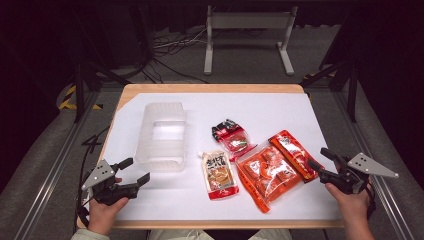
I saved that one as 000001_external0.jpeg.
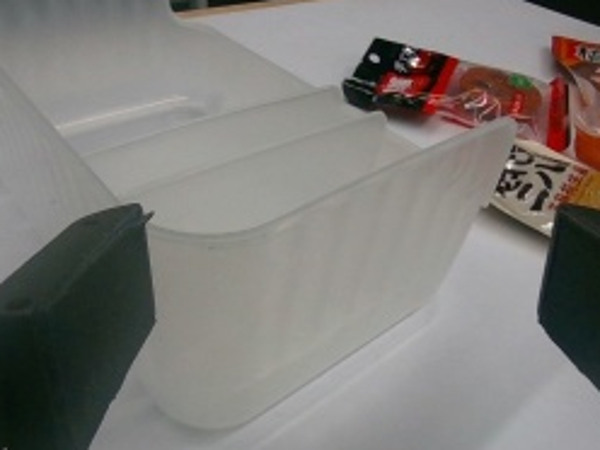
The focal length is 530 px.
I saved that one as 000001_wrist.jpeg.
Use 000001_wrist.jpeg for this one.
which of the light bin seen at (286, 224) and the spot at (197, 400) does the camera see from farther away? the spot at (197, 400)
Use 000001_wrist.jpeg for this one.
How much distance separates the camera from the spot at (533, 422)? 181 mm
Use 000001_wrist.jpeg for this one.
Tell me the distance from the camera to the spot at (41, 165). 158 mm
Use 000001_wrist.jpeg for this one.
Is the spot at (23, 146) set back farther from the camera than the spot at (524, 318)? no
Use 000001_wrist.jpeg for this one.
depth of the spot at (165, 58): 323 mm
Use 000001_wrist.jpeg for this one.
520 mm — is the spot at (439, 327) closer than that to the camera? yes
